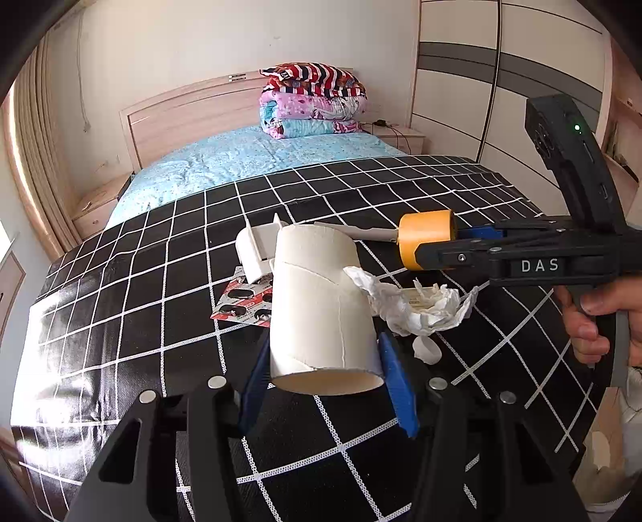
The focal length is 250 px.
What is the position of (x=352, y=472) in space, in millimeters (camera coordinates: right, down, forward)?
(13, 102, 97)

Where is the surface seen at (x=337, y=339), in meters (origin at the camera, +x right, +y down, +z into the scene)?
(0.004, 0.026, 0.097)

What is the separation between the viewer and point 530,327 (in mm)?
154

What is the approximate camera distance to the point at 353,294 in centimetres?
11.4

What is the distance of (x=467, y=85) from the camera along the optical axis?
1219 millimetres

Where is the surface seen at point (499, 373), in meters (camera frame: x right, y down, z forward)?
(0.119, 0.068, 0.131)

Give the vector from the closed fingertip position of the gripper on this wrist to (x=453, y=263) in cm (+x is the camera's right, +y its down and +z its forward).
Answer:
(8.2, -4.2, 1.4)

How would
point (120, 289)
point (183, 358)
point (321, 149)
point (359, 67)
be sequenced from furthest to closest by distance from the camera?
point (359, 67) > point (321, 149) > point (120, 289) > point (183, 358)

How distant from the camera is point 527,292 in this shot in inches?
7.11

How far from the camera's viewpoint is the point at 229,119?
140.4cm

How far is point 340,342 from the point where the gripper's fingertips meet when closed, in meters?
0.04

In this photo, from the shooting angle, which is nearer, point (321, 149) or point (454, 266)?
point (454, 266)

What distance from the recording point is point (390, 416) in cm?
11.9

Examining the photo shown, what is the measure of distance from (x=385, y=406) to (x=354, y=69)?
2.14 m

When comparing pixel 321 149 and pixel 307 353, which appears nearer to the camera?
pixel 307 353

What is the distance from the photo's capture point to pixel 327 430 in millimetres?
115

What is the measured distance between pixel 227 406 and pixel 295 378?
0.04 meters

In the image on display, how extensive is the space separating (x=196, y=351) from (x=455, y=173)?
466 mm

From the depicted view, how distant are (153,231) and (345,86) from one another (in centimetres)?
151.5

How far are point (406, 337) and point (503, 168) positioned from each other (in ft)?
6.06

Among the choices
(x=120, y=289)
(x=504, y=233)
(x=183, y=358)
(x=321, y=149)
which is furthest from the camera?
(x=321, y=149)

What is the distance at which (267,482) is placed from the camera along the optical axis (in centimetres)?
9.1

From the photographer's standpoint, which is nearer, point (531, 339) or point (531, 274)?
point (531, 274)

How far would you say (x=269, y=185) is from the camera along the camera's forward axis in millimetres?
326

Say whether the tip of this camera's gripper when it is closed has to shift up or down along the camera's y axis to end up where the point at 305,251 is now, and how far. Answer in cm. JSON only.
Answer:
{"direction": "up", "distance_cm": 4.7}

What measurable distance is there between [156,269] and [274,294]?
16.9cm

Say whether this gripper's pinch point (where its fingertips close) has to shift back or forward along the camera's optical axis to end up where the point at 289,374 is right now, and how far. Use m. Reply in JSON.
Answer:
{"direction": "back", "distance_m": 0.040}
